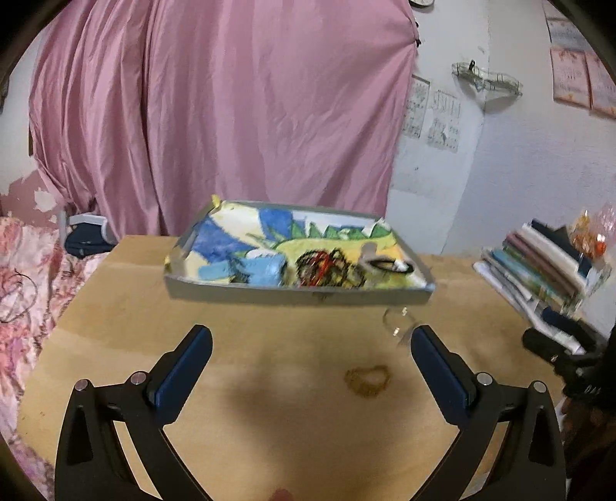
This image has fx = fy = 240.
**How far is the painted tray @ (296, 295) from me, looking through this camera? Tell me briefly. Answer "absent" if you can't see it.**
It's 259 mm away.

**Can you tell how far the spot at (348, 112) is from the camera? Tell me briefly.**
Depth: 716 mm.

